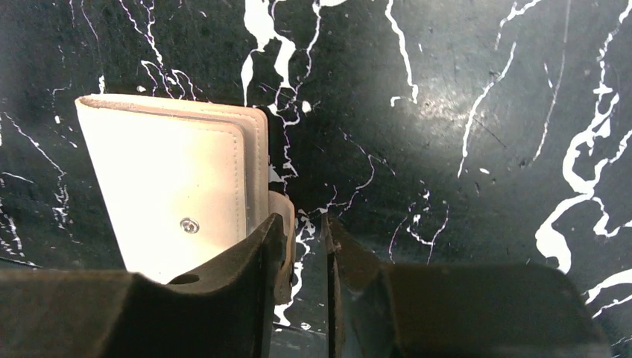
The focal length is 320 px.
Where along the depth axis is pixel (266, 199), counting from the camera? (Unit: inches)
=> About 5.8 inches
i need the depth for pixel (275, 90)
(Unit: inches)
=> About 5.2 inches
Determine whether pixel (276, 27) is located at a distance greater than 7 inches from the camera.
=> No
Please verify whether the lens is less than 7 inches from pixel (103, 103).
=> Yes
